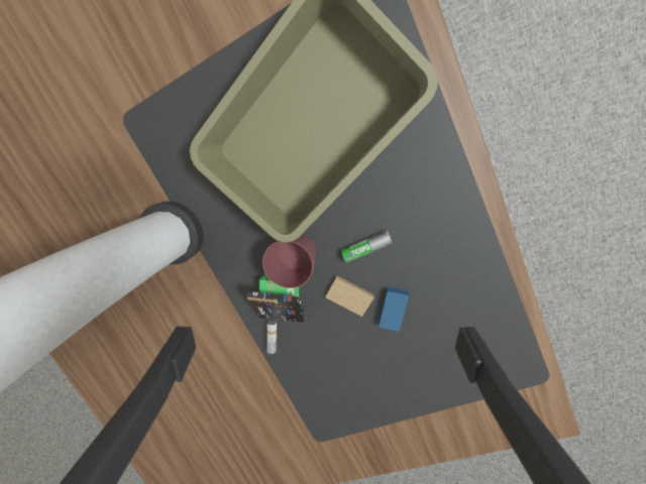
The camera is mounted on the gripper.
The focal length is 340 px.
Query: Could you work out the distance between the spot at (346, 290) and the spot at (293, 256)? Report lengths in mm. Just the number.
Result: 88
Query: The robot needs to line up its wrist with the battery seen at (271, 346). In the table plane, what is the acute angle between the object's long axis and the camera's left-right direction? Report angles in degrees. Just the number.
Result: 87
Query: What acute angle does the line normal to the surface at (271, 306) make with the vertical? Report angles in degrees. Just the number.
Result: 40
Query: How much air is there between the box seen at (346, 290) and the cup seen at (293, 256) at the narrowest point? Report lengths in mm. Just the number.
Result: 38
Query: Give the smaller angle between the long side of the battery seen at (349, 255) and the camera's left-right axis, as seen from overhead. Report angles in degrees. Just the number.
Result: 27
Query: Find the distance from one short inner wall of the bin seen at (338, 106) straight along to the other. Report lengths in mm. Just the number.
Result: 223
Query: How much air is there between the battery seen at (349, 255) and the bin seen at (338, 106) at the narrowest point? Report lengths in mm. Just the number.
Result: 57
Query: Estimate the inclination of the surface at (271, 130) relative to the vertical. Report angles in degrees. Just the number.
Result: 90
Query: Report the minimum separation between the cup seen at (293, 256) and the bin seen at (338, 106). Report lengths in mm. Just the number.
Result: 5
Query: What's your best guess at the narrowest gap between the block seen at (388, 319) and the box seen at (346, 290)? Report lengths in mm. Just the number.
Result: 15
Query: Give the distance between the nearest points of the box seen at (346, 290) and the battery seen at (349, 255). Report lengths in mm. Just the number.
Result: 29
